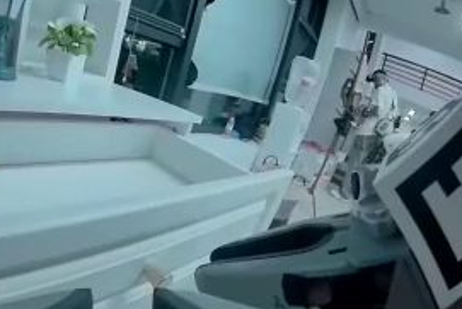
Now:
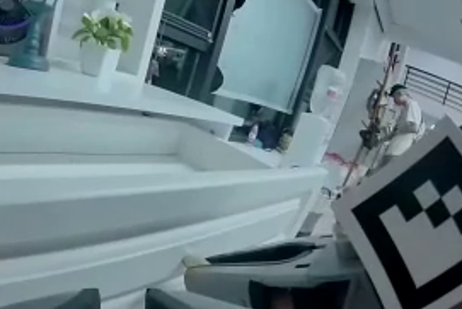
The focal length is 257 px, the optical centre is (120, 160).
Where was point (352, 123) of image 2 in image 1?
[327, 112]
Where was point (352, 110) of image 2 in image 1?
[327, 98]
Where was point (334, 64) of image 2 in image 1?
[309, 54]
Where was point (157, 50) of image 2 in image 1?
[133, 46]
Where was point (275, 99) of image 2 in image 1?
[251, 91]
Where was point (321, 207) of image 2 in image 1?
[297, 195]
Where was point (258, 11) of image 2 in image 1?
[231, 5]
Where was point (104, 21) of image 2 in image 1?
[68, 28]
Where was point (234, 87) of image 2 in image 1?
[209, 81]
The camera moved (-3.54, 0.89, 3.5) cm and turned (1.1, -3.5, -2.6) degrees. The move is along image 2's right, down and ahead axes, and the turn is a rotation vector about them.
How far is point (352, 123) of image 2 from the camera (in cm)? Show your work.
In image 1: (327, 112)
Lens distortion: too large to triangulate
Depth ≈ 264.2 cm
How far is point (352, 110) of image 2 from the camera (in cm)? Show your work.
In image 1: (327, 98)
Lens distortion: too large to triangulate
Depth ≈ 265.9 cm
